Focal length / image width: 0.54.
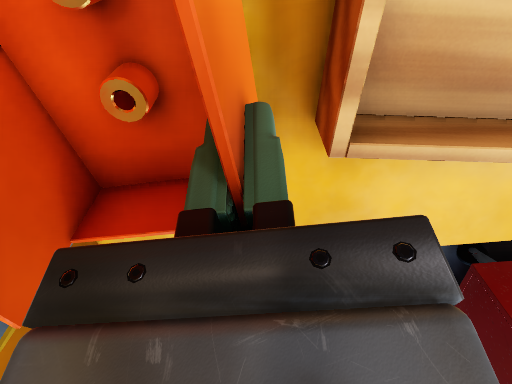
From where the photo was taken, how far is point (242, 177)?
0.301ft

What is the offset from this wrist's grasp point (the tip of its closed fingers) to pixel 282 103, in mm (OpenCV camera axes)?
(26, -49, 106)

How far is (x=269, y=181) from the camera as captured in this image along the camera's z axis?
0.283ft

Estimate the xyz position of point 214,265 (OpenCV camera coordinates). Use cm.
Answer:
(-1.0, 1.7, 6.6)

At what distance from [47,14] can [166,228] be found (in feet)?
0.46

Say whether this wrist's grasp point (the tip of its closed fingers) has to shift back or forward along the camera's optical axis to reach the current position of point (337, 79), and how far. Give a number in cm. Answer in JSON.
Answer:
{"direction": "forward", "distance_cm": 5.1}

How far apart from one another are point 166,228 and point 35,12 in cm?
14.4

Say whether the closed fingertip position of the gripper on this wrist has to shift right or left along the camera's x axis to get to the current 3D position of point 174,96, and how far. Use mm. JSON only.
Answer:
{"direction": "left", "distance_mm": 50}

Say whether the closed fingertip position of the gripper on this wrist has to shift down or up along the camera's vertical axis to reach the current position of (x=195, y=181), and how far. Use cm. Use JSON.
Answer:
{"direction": "down", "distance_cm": 2.1}

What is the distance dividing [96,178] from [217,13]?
0.672 feet

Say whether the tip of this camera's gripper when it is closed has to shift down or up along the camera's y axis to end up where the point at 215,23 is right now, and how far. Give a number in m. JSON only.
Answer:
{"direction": "up", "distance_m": 0.020}

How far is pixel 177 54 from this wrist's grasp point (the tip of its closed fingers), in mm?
83

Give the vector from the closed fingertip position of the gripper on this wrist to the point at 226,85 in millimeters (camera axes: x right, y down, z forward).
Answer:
(-4, -6, -48)

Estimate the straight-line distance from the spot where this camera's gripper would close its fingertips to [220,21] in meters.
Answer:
0.05

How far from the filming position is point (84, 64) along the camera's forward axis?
0.17m

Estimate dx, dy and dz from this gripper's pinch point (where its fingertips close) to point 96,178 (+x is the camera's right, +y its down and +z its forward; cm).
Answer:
(-13.0, 1.3, 10.9)

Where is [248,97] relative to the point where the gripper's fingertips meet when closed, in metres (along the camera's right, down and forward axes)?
(0.001, -0.021, 0.007)

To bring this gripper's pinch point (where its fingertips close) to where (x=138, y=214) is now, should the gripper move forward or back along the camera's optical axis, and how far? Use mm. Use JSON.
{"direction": "forward", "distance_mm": 84}

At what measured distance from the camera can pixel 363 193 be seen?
0.966 feet

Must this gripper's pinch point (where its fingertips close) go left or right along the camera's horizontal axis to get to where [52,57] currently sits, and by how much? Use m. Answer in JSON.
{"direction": "left", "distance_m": 0.120}
